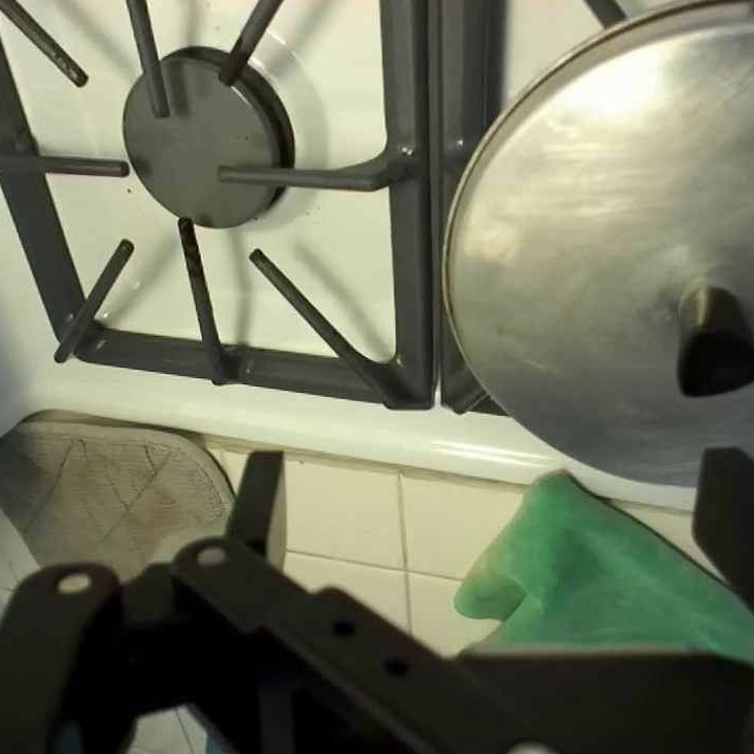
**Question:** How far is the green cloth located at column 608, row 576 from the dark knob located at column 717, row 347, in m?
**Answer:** 0.242 metres

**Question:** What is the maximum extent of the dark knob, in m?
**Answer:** 0.029 metres

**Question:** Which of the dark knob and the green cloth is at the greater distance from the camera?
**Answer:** The green cloth

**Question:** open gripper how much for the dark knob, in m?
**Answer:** 0.020 metres

